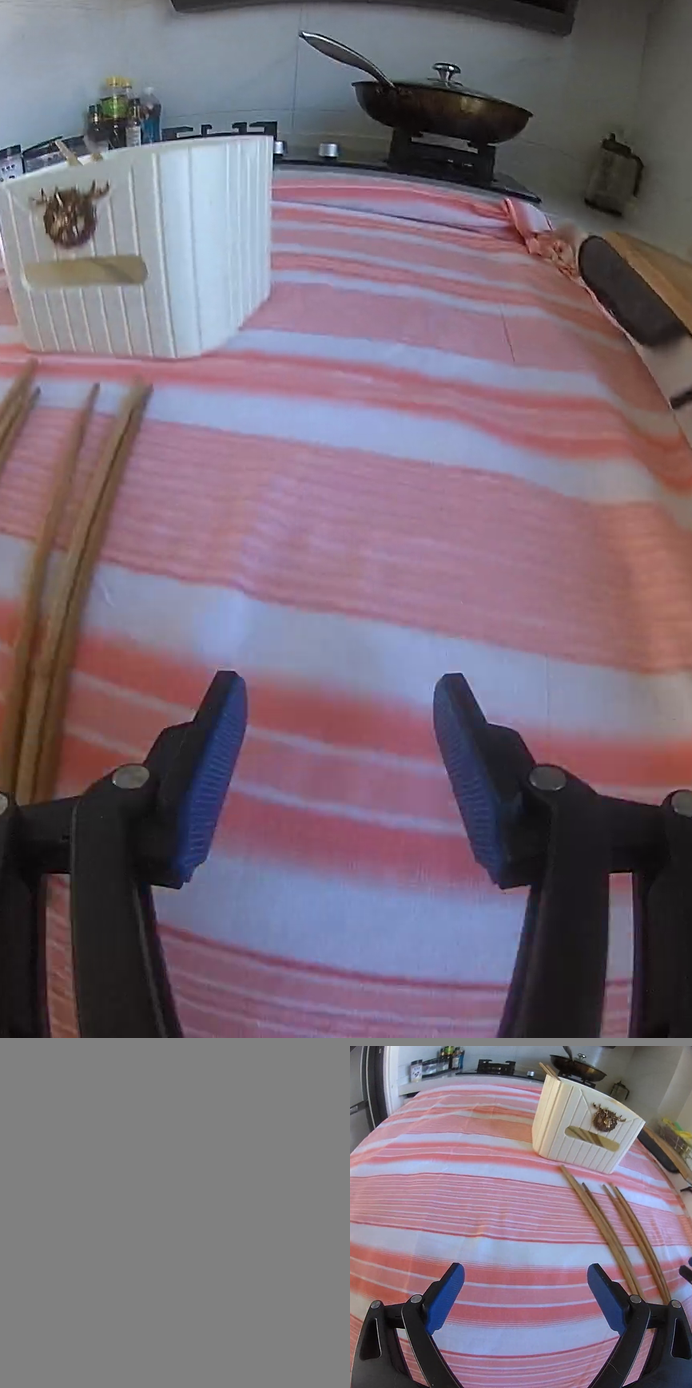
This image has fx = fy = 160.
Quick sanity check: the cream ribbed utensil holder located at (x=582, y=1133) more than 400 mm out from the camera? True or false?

false

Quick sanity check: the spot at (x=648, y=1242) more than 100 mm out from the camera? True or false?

true

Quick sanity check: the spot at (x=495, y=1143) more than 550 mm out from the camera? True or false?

false

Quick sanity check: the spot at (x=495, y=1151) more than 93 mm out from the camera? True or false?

true

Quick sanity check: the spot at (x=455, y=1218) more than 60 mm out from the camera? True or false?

true

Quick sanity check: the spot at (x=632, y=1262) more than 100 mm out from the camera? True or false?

true

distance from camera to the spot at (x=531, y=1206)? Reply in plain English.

It's roughly 183 mm from the lens.

